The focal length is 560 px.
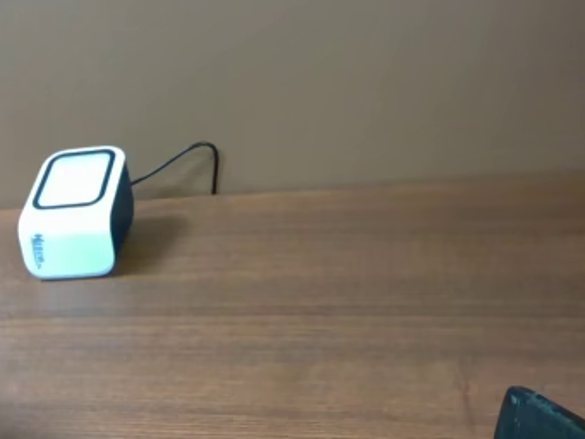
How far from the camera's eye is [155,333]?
0.42 m

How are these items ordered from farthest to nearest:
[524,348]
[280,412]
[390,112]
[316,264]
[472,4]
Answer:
1. [390,112]
2. [472,4]
3. [316,264]
4. [524,348]
5. [280,412]

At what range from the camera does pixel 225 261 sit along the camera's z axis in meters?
0.51

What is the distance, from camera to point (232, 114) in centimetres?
60.2

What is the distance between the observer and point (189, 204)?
2.048 ft

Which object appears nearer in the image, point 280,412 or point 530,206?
point 280,412

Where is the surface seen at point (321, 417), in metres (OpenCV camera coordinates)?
(0.016, 0.117, 0.336)

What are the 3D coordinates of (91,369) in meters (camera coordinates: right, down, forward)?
(-0.144, 0.107, 0.386)

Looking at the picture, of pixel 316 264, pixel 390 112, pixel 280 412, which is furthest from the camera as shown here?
pixel 390 112

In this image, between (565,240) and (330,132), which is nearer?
(565,240)

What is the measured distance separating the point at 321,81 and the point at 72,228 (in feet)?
0.95

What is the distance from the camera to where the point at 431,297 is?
1.425 ft

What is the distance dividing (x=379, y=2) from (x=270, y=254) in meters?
0.27

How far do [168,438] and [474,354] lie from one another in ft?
0.66

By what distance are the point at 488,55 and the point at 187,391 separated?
429 millimetres

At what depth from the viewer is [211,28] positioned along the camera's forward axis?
0.56 m

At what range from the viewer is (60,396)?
363 mm

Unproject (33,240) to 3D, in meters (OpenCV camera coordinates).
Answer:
(-0.234, 0.020, 0.479)

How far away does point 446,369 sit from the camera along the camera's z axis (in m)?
0.37

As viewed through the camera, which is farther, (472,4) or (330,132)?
(330,132)

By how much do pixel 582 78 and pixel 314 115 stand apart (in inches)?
10.32

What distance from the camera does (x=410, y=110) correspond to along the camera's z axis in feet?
1.95

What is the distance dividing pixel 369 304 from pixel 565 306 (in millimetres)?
134
